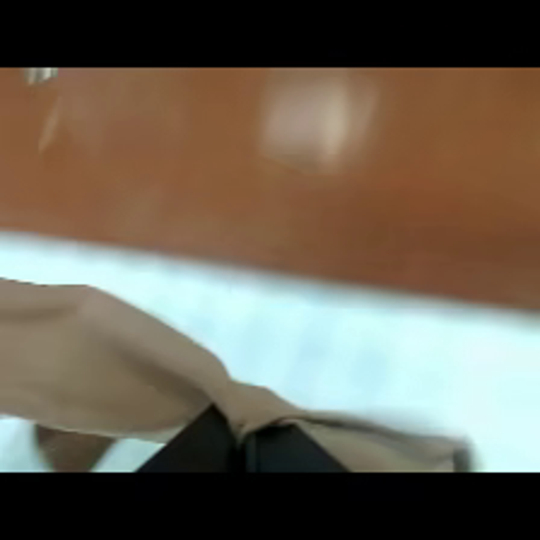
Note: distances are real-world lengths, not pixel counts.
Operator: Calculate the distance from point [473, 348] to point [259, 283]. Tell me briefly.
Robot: Best guess: 27.6 centimetres.
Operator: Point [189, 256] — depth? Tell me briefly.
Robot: Somewhere near 79.2 centimetres.
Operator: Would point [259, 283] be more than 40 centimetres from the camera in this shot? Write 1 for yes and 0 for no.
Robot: 1
